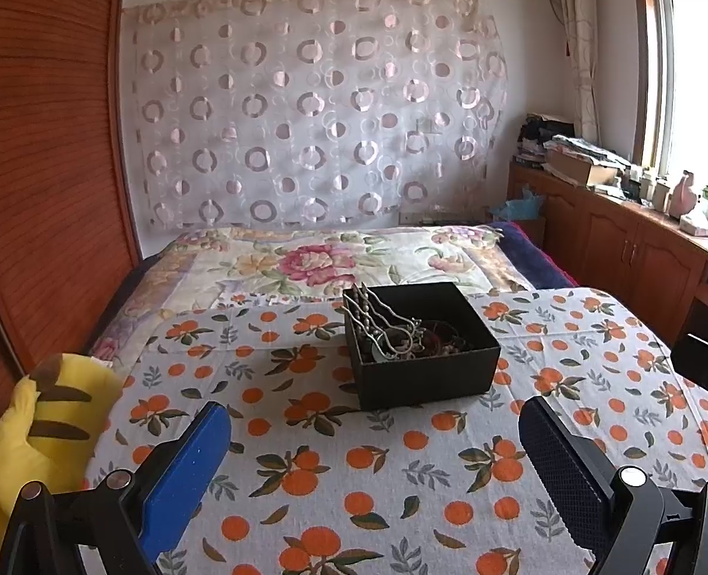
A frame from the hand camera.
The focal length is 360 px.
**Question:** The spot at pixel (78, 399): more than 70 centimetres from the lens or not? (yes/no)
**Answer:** no

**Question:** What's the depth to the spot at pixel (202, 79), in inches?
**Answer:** 67.1 inches

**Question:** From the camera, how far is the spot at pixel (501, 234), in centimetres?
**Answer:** 143.4 centimetres

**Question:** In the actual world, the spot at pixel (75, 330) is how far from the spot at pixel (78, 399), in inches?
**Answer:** 20.8 inches

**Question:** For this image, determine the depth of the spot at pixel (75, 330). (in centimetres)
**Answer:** 77.3 centimetres

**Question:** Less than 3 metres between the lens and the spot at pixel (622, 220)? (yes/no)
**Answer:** yes

